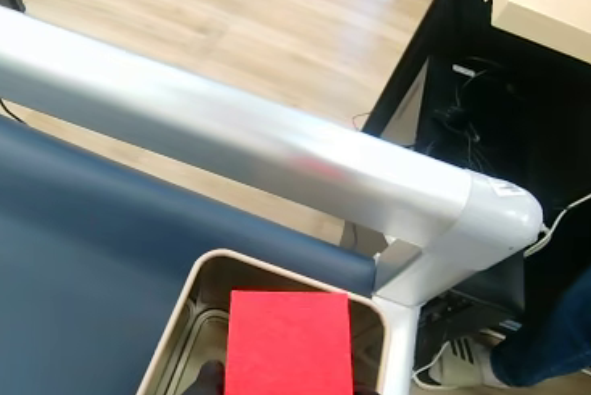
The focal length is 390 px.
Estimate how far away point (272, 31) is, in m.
1.272
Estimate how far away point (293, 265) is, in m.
0.242
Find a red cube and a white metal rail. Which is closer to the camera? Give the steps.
Red cube: at (290, 352), depth ~ 12.0 cm
White metal rail: at (168, 107), depth ~ 17.2 cm
Compare the depths: 12.0 < 17.2
Answer: red cube
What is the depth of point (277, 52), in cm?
123.8
